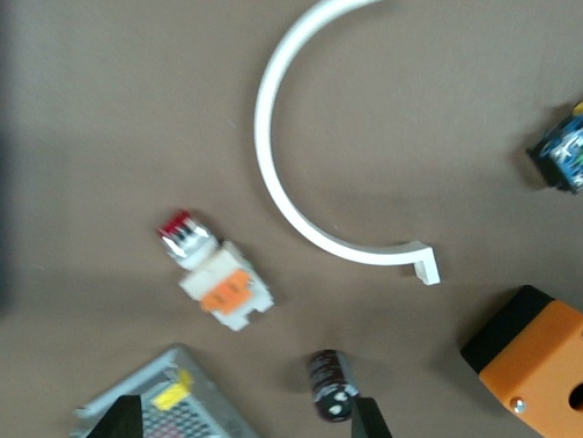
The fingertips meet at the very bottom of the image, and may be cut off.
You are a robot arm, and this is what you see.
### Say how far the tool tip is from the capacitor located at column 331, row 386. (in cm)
12.7 cm

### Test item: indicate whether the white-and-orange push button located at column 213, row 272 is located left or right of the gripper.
left

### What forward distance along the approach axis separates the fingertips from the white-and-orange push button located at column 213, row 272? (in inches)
4.5 in

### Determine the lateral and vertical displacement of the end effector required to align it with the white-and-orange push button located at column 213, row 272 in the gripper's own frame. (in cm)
2.7 cm left, 4.5 cm up

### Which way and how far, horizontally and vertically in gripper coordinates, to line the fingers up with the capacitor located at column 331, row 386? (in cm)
4.6 cm right, 2.7 cm down

